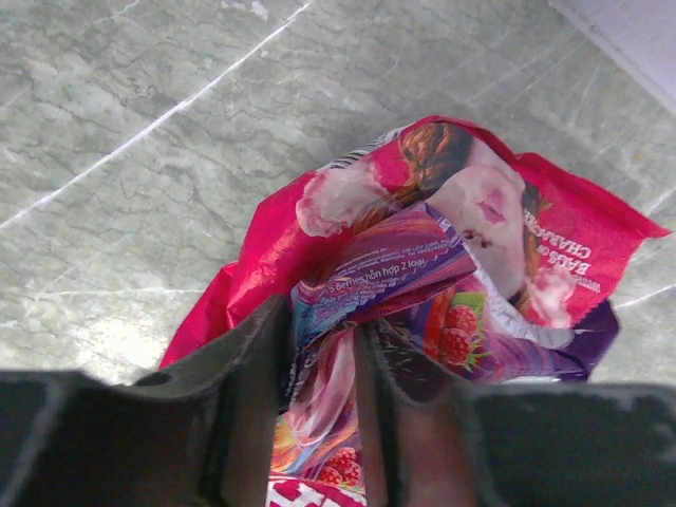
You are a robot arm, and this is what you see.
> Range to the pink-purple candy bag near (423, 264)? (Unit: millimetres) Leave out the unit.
134
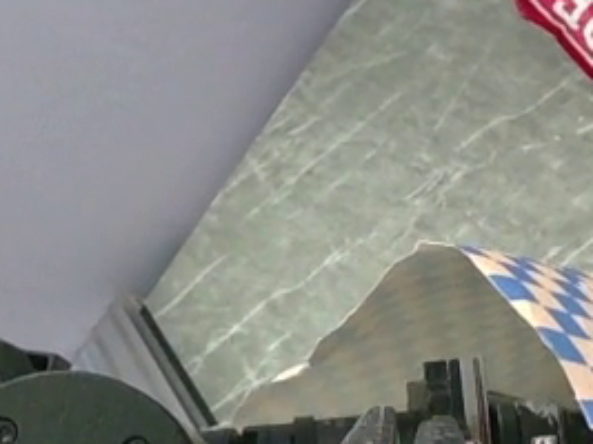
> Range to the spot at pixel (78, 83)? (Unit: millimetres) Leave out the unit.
797
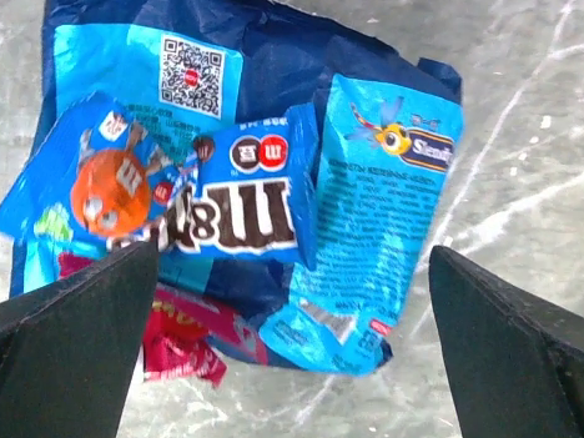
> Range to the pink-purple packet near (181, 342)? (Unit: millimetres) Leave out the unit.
197
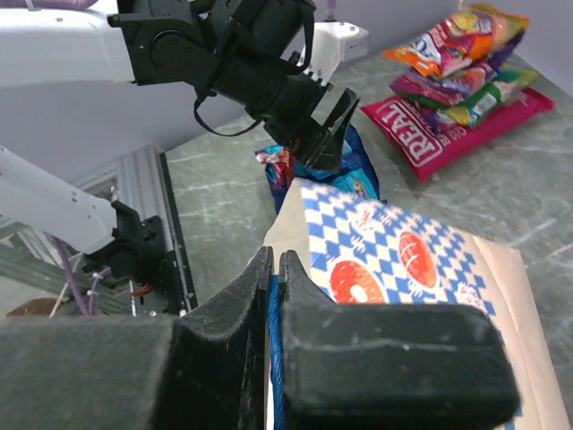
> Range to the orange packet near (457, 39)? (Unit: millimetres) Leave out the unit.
502
